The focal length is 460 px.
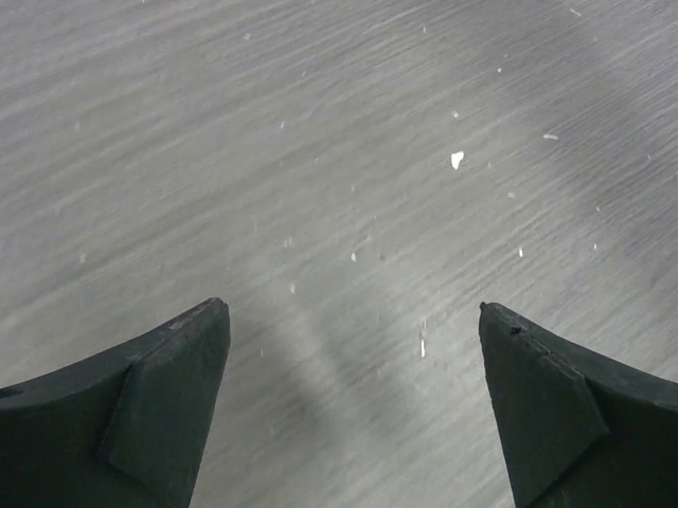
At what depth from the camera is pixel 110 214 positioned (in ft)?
0.71

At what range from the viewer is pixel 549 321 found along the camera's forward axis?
0.801ft

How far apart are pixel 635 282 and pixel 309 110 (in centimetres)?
21.1

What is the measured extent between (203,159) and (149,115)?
0.03m

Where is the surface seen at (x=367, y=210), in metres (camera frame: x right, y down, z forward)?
(0.015, -0.023, 0.238)

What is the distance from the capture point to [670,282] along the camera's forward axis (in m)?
0.26

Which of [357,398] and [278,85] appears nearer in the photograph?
[357,398]

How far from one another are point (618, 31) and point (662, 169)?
0.10 meters

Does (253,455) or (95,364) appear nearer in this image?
(95,364)

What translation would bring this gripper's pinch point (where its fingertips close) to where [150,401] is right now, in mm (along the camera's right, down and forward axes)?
(-44, 12, -54)

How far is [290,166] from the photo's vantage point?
0.24 metres

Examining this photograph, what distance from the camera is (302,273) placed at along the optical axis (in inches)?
8.89

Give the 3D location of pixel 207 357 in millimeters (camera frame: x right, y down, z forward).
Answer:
(-37, 29, 129)

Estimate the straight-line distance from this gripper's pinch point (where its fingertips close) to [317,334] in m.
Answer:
0.08

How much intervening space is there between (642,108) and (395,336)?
224mm

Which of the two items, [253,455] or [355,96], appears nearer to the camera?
[253,455]

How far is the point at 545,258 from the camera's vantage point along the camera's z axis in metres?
0.25

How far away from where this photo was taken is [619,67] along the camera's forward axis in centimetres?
28.9

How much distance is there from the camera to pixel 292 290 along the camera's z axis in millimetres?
223

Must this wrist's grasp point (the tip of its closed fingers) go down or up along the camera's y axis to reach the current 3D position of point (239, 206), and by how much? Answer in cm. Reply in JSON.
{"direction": "up", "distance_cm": 4.2}

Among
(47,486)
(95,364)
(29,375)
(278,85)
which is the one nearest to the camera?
(47,486)

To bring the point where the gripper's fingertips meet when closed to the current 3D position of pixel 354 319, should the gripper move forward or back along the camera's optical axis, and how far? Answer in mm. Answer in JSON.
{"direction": "forward", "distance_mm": 76}

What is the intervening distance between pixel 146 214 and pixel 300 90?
101mm

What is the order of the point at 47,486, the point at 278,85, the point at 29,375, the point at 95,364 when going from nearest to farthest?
1. the point at 47,486
2. the point at 95,364
3. the point at 29,375
4. the point at 278,85

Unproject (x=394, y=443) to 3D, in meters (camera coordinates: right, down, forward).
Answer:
(0.027, 0.091, 0.217)

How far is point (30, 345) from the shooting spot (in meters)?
0.20

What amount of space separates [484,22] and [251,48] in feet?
0.47
